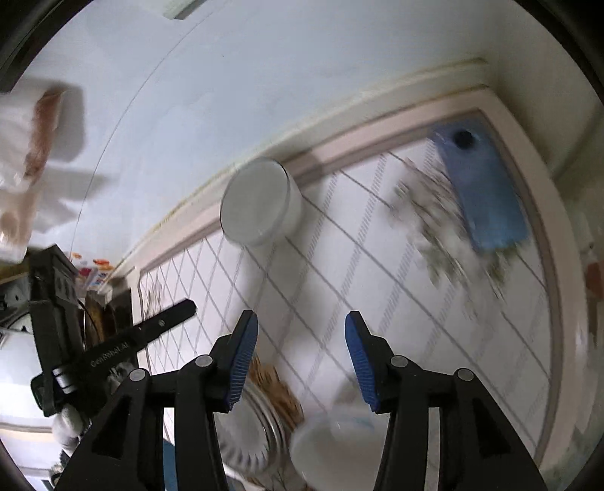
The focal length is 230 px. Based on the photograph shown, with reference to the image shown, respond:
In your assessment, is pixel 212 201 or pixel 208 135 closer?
pixel 208 135

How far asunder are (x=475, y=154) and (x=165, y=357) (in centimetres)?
69.5

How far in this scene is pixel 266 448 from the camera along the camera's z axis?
242 mm

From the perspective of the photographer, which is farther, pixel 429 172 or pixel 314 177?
pixel 314 177

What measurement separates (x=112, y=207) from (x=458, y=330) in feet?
1.86

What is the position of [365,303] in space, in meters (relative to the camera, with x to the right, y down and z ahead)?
(0.073, 0.051, 0.248)

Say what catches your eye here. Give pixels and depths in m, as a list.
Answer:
- blue phone (483, 188): 0.185 m

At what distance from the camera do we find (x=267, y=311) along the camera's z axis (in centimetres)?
31.4

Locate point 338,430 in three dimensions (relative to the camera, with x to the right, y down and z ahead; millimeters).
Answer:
(49, 224, 238)

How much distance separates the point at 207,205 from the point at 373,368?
0.41 m

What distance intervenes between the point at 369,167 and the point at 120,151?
335 millimetres

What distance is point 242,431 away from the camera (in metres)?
0.29

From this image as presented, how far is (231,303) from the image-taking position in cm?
35.4

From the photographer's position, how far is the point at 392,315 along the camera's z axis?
231 millimetres

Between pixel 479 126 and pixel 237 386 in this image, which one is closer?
pixel 237 386

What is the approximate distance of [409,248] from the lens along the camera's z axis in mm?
230

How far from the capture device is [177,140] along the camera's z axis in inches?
9.85

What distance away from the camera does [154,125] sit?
0.21m
